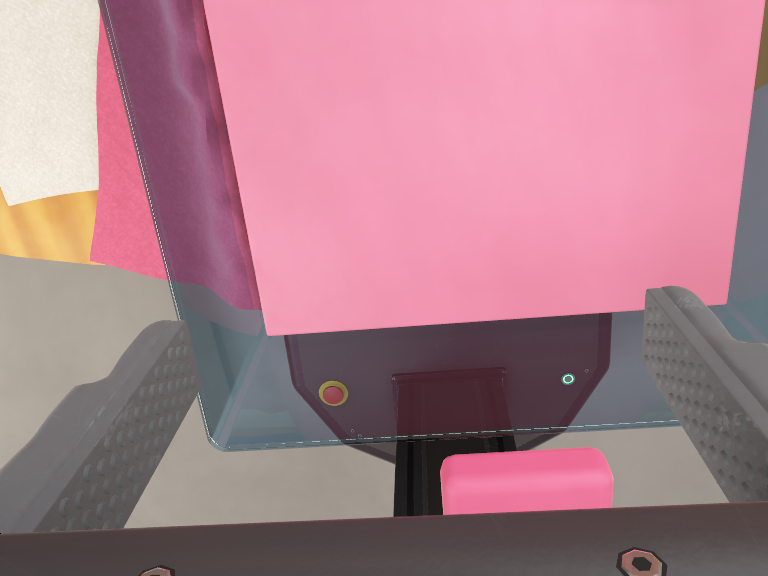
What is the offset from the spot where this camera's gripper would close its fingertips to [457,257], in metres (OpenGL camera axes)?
(0.042, 0.033, -0.278)

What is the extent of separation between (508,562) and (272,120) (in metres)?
0.37

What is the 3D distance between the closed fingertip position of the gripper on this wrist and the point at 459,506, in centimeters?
19.1

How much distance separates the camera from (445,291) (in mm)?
451

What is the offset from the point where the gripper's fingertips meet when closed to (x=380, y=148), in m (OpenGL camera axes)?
(-0.009, 0.100, -0.249)

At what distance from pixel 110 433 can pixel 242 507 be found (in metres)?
1.49

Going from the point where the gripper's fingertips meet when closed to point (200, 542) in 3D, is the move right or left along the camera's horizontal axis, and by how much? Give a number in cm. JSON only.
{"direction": "left", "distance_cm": 2.8}

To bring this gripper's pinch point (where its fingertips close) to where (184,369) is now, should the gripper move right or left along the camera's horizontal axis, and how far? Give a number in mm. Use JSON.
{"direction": "left", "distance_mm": 55}

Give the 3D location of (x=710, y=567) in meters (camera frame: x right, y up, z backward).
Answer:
(0.032, -0.027, -0.065)

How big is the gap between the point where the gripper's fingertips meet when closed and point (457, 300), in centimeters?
29.4

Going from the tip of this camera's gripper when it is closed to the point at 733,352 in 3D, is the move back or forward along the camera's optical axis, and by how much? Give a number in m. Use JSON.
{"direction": "back", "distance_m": 0.040}

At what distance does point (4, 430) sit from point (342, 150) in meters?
1.37

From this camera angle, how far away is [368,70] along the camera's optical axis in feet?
1.29

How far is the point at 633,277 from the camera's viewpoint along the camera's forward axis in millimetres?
442

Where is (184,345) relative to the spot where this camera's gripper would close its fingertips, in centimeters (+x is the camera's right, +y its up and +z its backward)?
(-5.6, -0.1, 0.2)

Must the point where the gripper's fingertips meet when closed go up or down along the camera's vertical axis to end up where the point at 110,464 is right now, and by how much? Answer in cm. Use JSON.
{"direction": "down", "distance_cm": 2.0}

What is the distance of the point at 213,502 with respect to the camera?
150.5 centimetres

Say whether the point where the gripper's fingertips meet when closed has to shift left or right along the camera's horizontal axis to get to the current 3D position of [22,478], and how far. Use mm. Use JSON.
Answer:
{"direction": "left", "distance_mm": 67}

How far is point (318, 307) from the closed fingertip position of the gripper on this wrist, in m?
0.30

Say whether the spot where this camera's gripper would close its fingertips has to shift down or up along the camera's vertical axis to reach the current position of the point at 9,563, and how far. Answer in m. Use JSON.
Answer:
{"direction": "down", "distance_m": 0.018}
